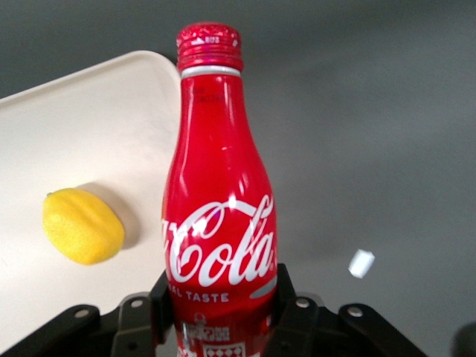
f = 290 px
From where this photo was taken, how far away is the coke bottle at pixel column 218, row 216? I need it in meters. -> roughly 0.106 m
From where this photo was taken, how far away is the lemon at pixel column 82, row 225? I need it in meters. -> roughly 0.249 m
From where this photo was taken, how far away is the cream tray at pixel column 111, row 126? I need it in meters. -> roughly 0.278 m
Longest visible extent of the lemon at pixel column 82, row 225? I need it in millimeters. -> roughly 82 mm
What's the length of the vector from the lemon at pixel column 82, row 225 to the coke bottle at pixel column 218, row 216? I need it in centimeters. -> roughly 19.6 cm
